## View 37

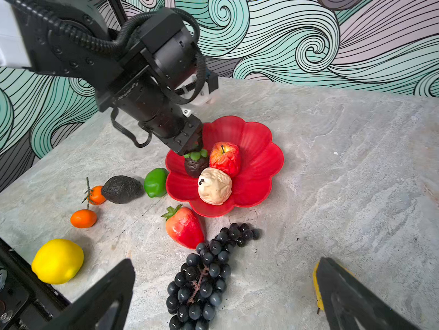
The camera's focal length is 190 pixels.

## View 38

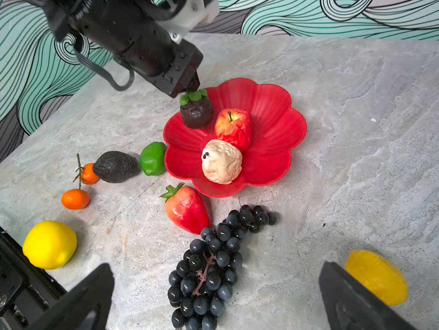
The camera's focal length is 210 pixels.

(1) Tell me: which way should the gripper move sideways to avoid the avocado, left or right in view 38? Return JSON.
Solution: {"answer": "right"}
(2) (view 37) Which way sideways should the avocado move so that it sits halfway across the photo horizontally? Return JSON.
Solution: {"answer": "right"}
